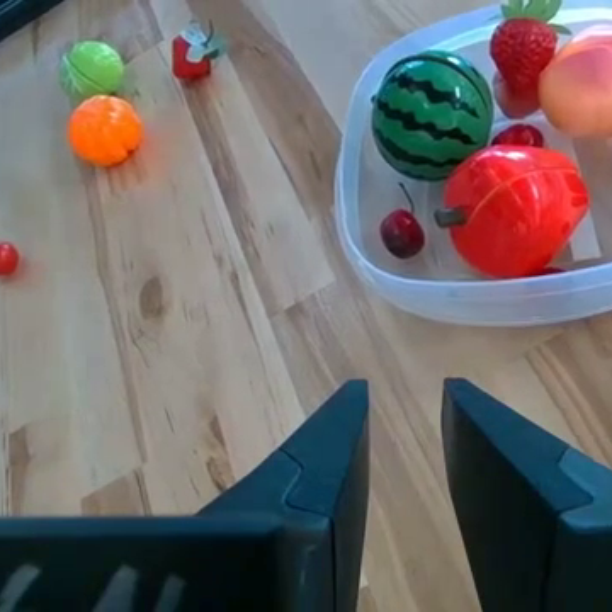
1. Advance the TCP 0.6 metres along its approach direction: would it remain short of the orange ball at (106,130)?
no
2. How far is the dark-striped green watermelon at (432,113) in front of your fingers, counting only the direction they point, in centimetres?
approximately 19.4 centimetres
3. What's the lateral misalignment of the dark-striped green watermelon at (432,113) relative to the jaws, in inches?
1.0 inches to the right
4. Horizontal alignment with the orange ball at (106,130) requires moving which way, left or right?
left
